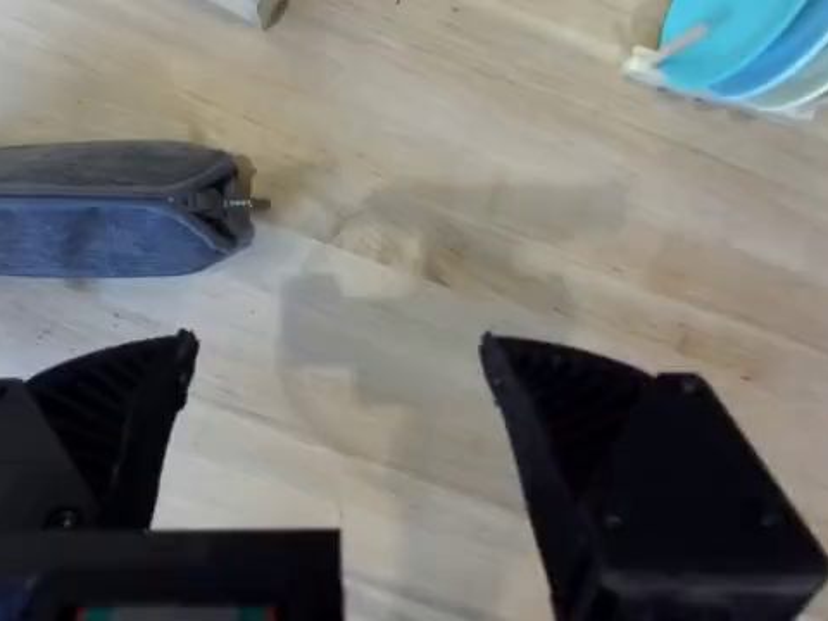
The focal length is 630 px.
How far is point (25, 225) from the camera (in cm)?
36.1
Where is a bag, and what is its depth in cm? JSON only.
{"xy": [33, 206], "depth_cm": 34.9}
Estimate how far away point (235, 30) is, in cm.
43.0
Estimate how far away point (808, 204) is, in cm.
43.9
